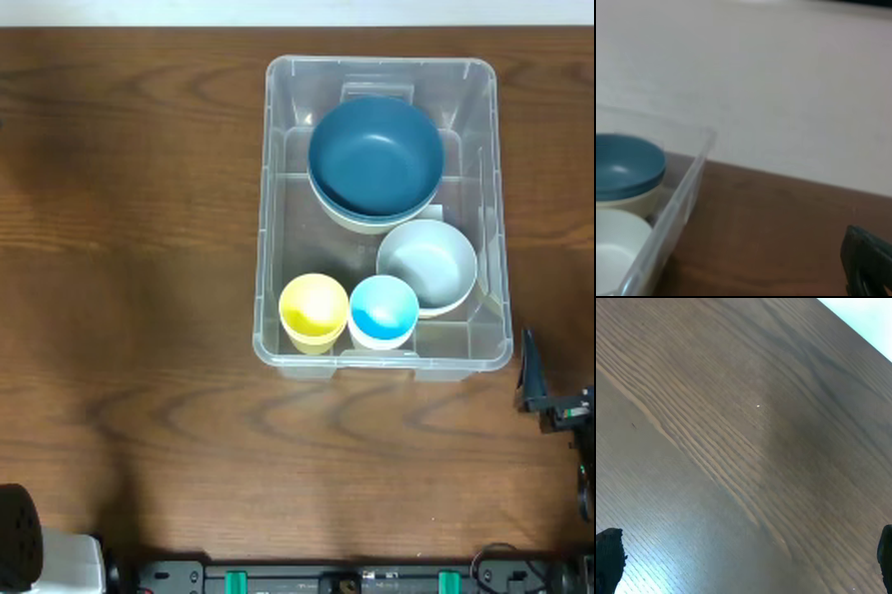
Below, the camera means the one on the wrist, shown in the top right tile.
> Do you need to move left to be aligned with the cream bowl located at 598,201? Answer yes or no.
yes
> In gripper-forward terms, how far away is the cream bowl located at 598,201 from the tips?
Around 18.7 centimetres forward.
